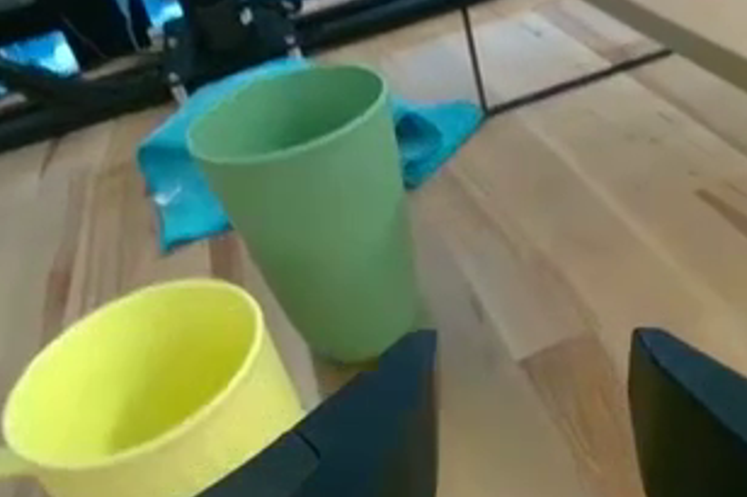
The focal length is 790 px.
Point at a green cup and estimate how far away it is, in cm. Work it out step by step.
Position in the image: (318, 226)
Opposite edges: (253, 254), (400, 168)
Size in the image = sqrt((400 - 253)^2 + (254 - 168)^2) = 170 px
Actual size ≈ 7.2 cm
Depth = focal length * actual size / size in the image = 790 * 7.2 / 170 = 33.5 cm
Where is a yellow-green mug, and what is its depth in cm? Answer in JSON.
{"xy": [151, 398], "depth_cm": 30.5}
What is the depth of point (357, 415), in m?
0.076
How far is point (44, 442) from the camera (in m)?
0.259
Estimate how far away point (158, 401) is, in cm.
30.6
